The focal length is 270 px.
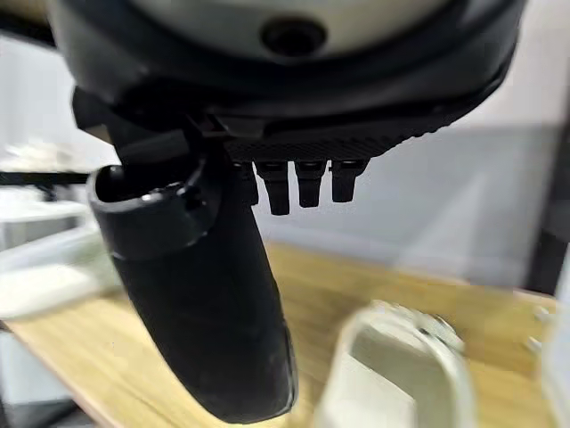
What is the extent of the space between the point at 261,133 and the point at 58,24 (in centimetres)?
3.7

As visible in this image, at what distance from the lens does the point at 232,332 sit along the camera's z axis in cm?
6.4

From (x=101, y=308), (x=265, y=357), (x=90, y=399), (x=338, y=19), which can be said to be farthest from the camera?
(x=101, y=308)

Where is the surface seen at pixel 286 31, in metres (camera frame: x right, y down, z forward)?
(0.000, -0.028, 0.039)

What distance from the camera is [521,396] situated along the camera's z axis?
0.24 meters

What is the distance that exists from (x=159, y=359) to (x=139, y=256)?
0.886 ft

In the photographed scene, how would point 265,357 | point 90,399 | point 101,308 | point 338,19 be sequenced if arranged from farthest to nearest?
point 101,308 → point 90,399 → point 265,357 → point 338,19

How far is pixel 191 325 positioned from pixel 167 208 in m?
0.03

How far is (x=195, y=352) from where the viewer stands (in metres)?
0.06

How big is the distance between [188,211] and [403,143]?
0.30 meters

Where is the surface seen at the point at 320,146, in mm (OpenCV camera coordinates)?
(9, -19, 67)

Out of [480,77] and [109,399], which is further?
[109,399]

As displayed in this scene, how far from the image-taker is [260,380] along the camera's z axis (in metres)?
0.07

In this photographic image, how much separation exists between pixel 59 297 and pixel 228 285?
374mm

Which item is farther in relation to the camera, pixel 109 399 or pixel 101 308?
pixel 101 308

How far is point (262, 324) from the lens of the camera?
0.07 meters

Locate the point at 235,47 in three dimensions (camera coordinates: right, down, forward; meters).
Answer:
(-0.007, -0.026, 0.040)

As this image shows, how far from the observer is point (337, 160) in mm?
81

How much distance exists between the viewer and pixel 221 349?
0.07 m

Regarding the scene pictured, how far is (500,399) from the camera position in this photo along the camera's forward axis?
0.24 metres

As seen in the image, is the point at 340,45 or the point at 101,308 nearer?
the point at 340,45

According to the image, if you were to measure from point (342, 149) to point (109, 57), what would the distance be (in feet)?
0.17

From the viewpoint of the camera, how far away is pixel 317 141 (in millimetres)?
64
